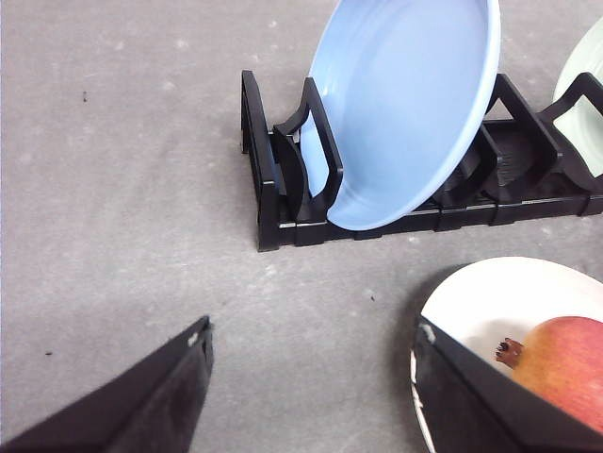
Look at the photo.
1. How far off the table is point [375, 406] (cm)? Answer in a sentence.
It's 0.0 centimeters up.
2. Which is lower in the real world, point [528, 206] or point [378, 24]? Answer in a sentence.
Point [528, 206] is lower.
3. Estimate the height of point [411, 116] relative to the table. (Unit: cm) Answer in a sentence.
It's 9.6 centimeters up.
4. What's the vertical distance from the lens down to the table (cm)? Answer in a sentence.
The camera is at 28.7 centimeters.
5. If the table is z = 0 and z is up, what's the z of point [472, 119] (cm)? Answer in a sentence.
It's 14.4 centimeters up.
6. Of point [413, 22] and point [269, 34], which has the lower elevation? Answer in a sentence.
Point [269, 34] is lower.
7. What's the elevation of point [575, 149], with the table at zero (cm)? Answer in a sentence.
Its height is 2.6 centimeters.
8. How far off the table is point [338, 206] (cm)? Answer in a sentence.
It's 3.1 centimeters up.
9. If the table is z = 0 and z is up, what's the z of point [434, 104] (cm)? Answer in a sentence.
Its height is 11.7 centimeters.
